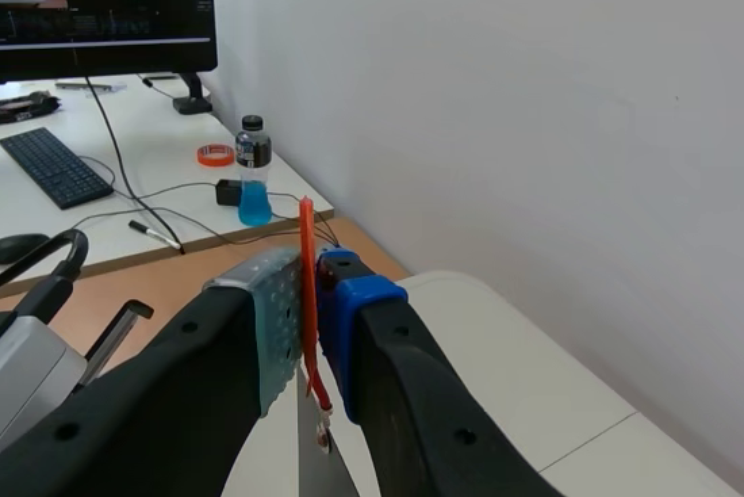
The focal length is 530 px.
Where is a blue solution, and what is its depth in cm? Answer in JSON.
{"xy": [253, 211], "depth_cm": 108.4}
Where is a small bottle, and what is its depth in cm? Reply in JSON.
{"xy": [253, 148], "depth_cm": 98.7}
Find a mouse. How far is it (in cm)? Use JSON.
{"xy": [4, 252], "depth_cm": 90.6}
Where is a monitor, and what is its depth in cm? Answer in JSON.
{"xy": [16, 6], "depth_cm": 109.4}
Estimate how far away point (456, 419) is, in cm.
6.8
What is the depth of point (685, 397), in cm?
61.8
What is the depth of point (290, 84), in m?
1.24
